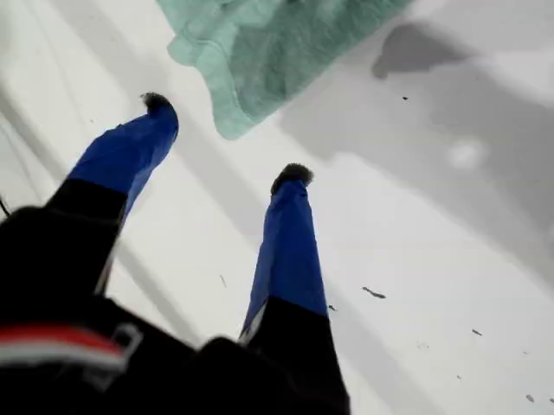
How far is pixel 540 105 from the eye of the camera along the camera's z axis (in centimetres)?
13.3

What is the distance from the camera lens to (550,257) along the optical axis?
15.7cm

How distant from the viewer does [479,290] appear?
0.589ft
